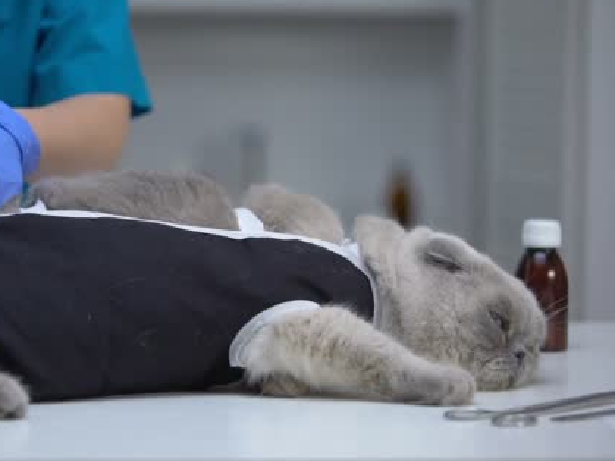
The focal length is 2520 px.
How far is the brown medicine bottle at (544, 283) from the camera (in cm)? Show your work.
Edges: (534, 218), (552, 352)
True size ≈ 12.0 cm
Size in the image = √((552 - 534)² + (352 - 218)²) = 135 px
Depth = focal length × true size / size in the image = 2520 × 12.0 / 135 = 224.0 cm
